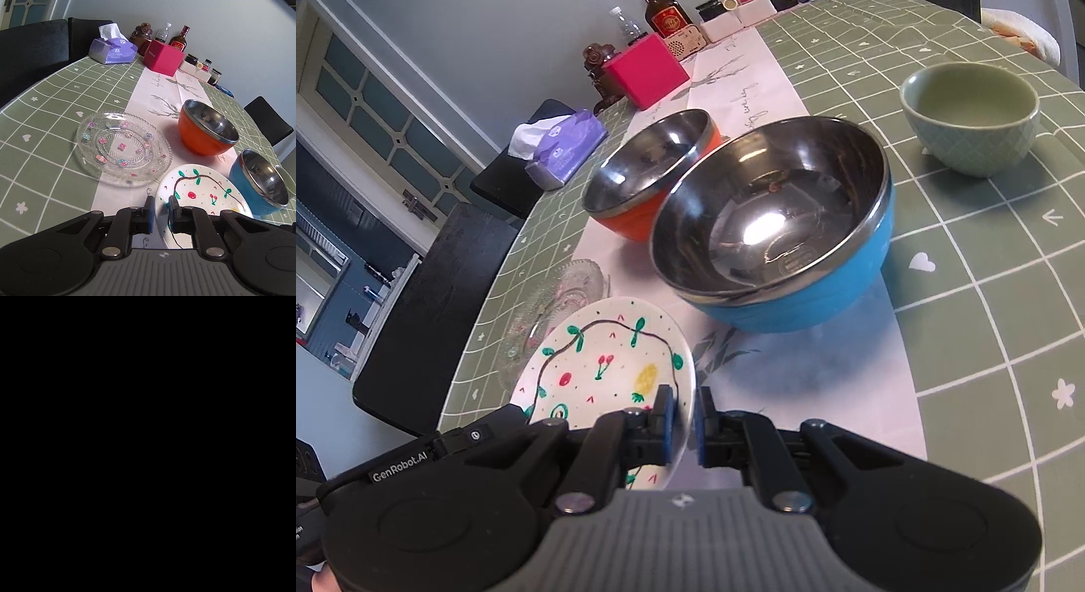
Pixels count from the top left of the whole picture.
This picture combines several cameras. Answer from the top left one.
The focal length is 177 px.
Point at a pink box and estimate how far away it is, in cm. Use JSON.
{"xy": [164, 59], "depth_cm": 63.3}
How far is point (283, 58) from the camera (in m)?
0.882
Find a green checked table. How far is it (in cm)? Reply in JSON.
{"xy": [32, 146], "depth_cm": 18.9}
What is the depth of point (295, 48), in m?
0.811
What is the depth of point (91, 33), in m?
0.530
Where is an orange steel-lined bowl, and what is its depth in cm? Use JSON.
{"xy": [207, 129], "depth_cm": 28.4}
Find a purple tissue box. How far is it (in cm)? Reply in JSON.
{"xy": [112, 51], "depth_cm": 48.1}
